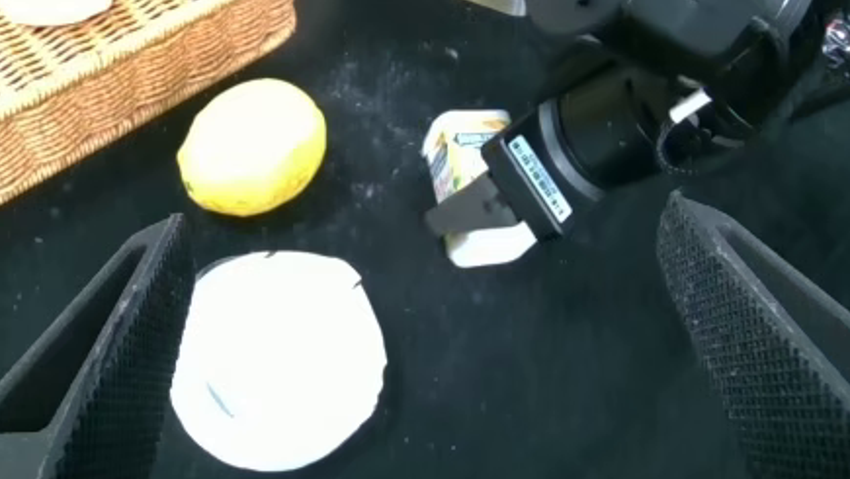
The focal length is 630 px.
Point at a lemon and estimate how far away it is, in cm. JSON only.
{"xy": [255, 145], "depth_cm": 31.4}
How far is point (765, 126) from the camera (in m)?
0.22
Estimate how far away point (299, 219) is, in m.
0.36
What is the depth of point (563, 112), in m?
0.27
